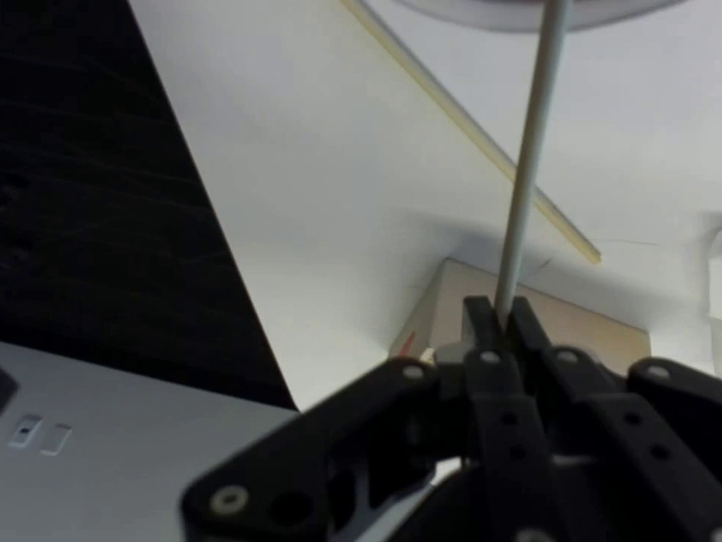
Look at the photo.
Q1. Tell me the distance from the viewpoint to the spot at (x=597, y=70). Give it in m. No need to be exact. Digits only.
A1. 0.2

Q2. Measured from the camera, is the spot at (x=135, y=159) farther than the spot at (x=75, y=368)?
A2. No.

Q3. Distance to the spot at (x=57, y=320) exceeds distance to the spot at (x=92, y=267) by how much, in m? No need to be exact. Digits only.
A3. 0.5

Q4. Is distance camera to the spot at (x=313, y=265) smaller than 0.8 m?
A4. Yes.

